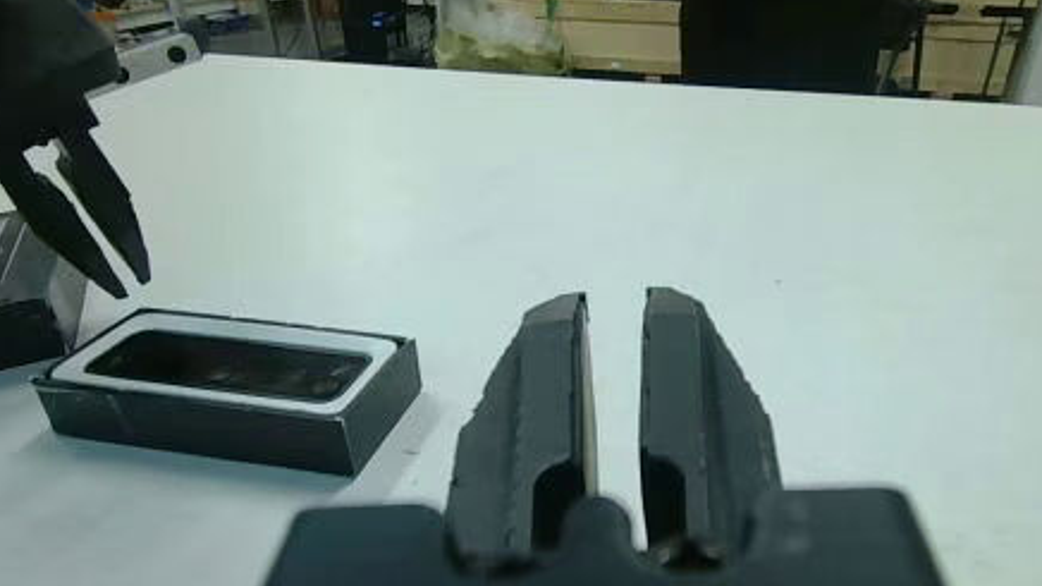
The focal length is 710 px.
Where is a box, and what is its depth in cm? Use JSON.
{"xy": [170, 381], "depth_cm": 22.3}
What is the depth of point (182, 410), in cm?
21.8
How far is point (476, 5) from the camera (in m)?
2.583
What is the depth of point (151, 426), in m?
0.224
